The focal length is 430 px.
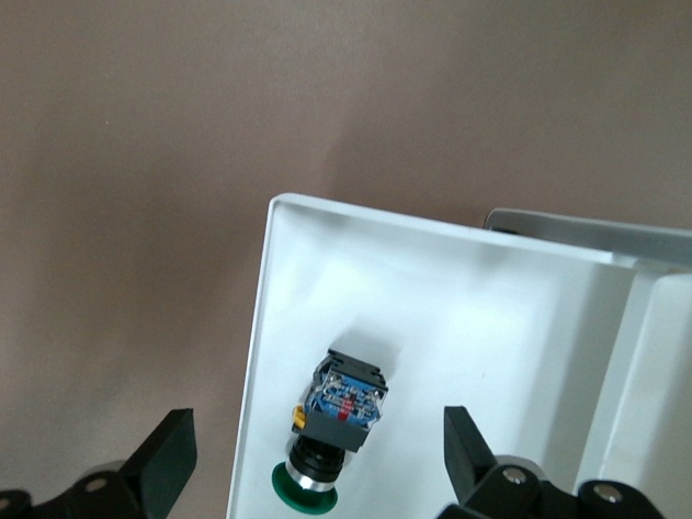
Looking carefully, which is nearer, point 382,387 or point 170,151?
point 382,387

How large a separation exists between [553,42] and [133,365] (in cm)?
37.6

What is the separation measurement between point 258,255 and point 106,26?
173 mm

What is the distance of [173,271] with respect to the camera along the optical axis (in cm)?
30.0

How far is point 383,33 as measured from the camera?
0.920ft

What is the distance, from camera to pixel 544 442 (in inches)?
9.87

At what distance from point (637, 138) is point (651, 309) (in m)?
0.20

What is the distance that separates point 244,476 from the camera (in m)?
0.26

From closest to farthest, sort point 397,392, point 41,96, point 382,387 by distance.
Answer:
point 382,387
point 397,392
point 41,96

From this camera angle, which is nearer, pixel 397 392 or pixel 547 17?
pixel 397 392

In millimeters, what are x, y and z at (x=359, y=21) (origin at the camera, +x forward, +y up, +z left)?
(278, 157, -9)

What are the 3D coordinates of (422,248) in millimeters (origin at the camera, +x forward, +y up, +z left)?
(228, 6, -41)

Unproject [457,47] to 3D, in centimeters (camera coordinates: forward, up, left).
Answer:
(28.5, 14.3, -7.6)

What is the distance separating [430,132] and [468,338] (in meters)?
0.14

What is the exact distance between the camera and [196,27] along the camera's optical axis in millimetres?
271

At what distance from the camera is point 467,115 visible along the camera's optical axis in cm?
29.4

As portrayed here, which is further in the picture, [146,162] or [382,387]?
[146,162]

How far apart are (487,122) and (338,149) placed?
10.6 cm

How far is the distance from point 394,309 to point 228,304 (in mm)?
133

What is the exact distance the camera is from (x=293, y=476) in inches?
8.72

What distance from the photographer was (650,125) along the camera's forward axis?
30.5cm

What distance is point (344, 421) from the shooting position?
0.22m

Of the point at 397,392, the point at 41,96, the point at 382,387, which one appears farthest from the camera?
the point at 41,96
